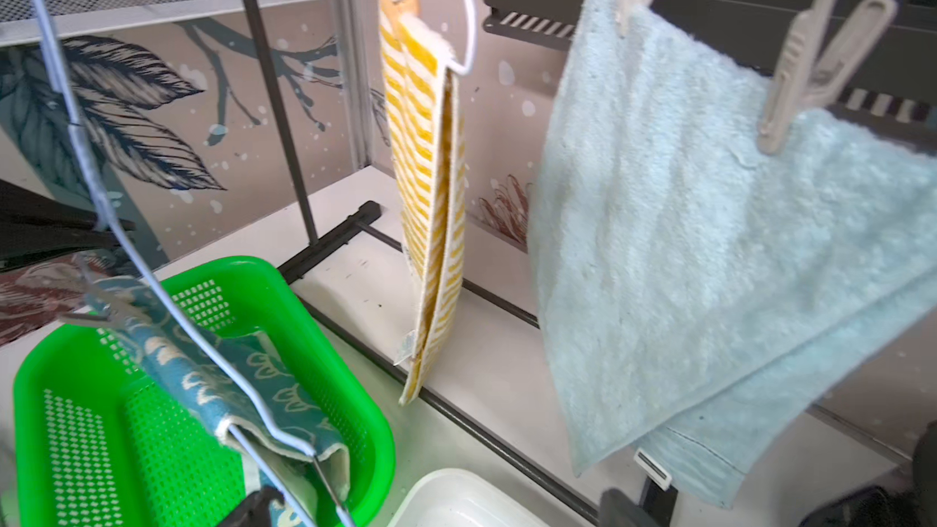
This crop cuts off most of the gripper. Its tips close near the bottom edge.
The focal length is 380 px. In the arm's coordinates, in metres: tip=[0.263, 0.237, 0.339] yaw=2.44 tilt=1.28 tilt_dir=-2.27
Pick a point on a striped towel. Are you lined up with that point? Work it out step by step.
Striped towel: pixel (417, 53)
Where the gripper would land if lowered straight down: below the image
Error right in the image ≈ -0.013 m
Error up in the image ≈ 0.201 m
Image right, in the arm's axes = (cos(yaw), sin(yaw)) = (cos(2.44), sin(2.44)) = (-0.764, 0.645)
Image up, in the arm's axes = (-sin(yaw), cos(yaw)) = (-0.645, -0.764)
Move = error right · image right + error up · image up = -0.013 · (-0.764, 0.645) + 0.201 · (-0.645, -0.764) = (-0.120, -0.162) m
New position = tip + move = (0.263, 0.237) + (-0.120, -0.162) = (0.143, 0.075) m
Length of the move = √((-0.120)² + (-0.162)²) = 0.202 m
Lined up (within 0.02 m)? 0.202 ≥ 0.02, so no
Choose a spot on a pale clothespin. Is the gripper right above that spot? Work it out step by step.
Pale clothespin: pixel (809, 77)
Where the gripper would land if lowered straight down: below the image
Error right in the image ≈ 0.160 m
Error up in the image ≈ 0.147 m
Image right, in the arm's axes = (cos(yaw), sin(yaw)) = (cos(2.44), sin(2.44)) = (-0.764, 0.645)
Image up, in the arm's axes = (-sin(yaw), cos(yaw)) = (-0.645, -0.764)
Move = error right · image right + error up · image up = 0.160 · (-0.764, 0.645) + 0.147 · (-0.645, -0.764) = (-0.217, -0.009) m
New position = tip + move = (0.263, 0.237) + (-0.217, -0.009) = (0.046, 0.228) m
Length of the move = √((-0.217)² + (-0.009)²) = 0.217 m
Lined up (within 0.02 m)? 0.217 ≥ 0.02, so no
